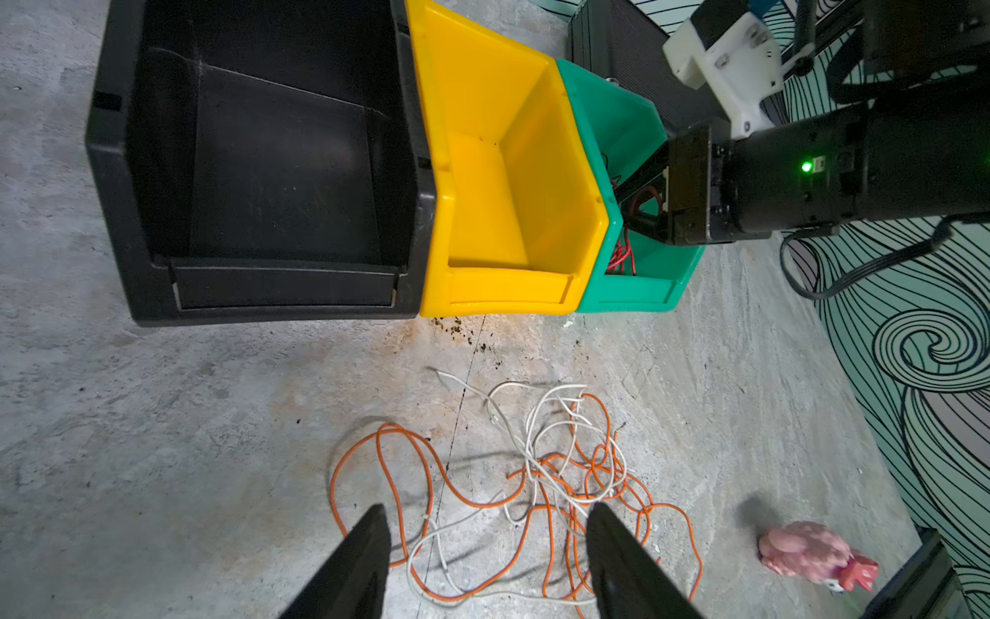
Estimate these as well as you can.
sideways move to the yellow bin located at (520, 222):
1.2 inches to the right.
depth to the black bin located at (256, 136):
8.5 inches.
the black bin located at (256, 136) vertical misalignment, end effector frame:
3.4 inches up.
EE-frame delta to the green plastic bin located at (620, 130):
5.3 inches to the right / 3.5 inches up / 12.4 inches forward.
the yellow bin located at (520, 222) offset from the gripper tips along pointing direction:
9.3 inches.
TCP aim correction toward the small pink plush toy:
9.8 inches to the right / 7.2 inches down.
